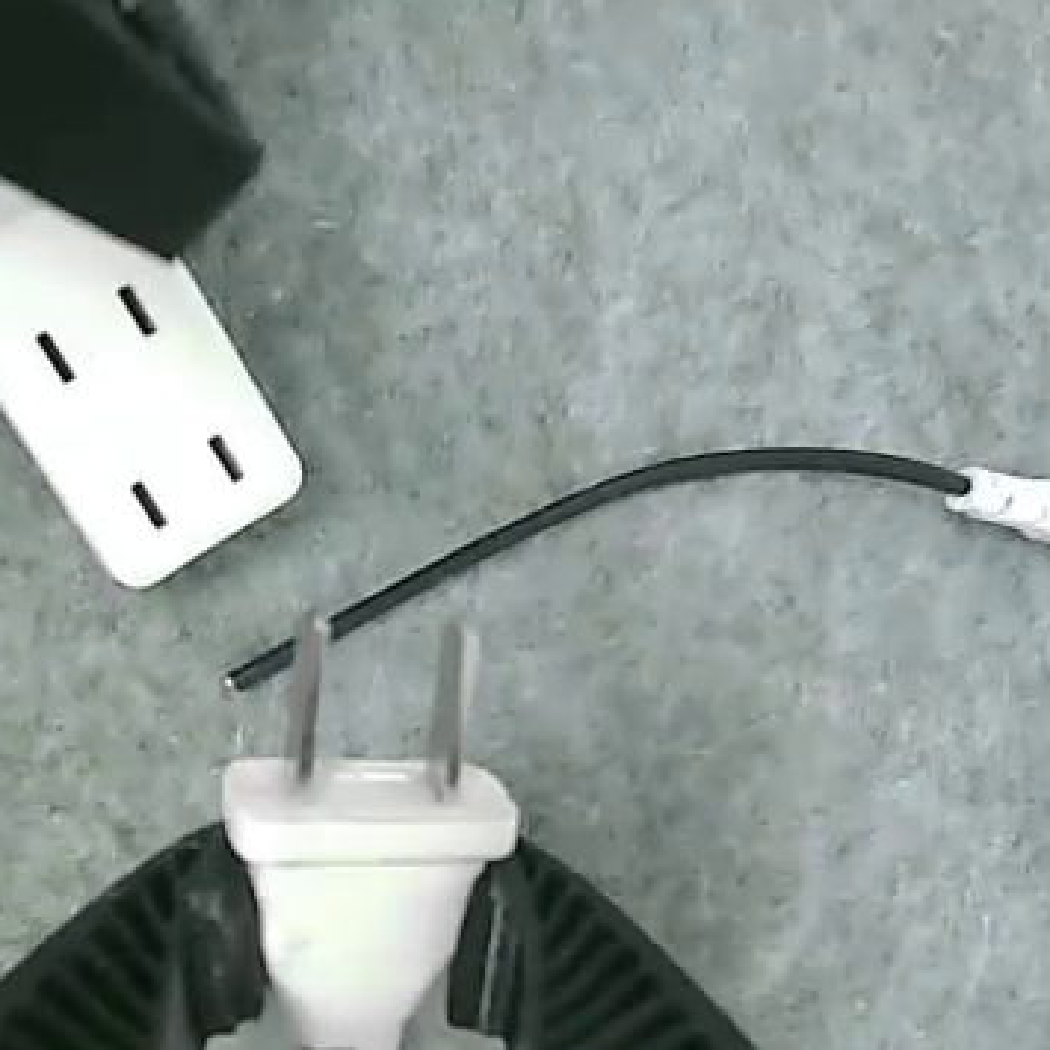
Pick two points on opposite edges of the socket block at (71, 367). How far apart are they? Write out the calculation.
True size ≈ 3.0 cm
Opposite edges: (0, 412), (198, 288)
Apparent size = √((198 - 0)² + (412 - 288)²) = 234 px
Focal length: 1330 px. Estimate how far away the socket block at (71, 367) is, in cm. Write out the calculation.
Depth = focal length × true size / apparent size = 1330 × 3.0 / 234 = 17.1 cm
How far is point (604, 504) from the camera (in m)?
0.219
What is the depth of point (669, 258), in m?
0.216
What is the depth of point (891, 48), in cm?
22.4
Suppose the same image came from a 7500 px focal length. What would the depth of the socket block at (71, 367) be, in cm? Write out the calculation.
Depth = focal length × true size / apparent size = 7500 × 3.0 / 234 = 96.2 cm
